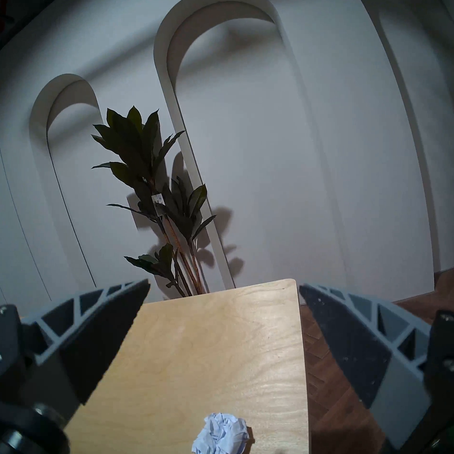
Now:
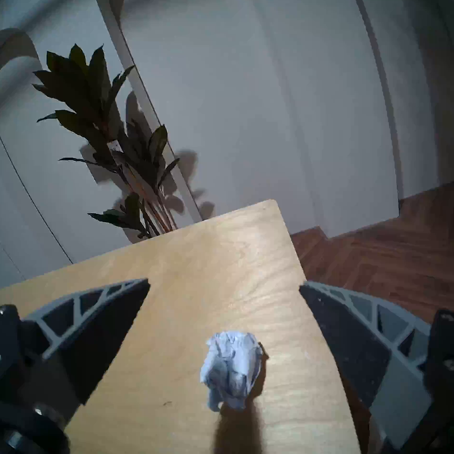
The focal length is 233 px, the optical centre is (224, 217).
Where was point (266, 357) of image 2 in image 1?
[253, 441]
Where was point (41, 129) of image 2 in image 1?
[94, 173]
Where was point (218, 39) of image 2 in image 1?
[261, 109]
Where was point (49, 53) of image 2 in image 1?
[109, 110]
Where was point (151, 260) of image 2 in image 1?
[172, 322]
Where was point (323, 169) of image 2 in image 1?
[357, 237]
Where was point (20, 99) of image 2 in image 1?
[78, 142]
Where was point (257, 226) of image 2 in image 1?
[273, 307]
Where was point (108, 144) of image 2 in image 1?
[153, 197]
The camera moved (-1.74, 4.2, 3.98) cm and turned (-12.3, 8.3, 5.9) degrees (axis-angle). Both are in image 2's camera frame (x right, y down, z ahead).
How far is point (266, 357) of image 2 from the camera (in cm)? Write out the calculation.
In image 1: (253, 441)
Lens distortion: too large to triangulate
Estimated depth ≈ 16.7 cm
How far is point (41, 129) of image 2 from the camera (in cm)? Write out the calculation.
In image 1: (94, 173)
Lens distortion: too large to triangulate
Estimated depth ≈ 149.2 cm
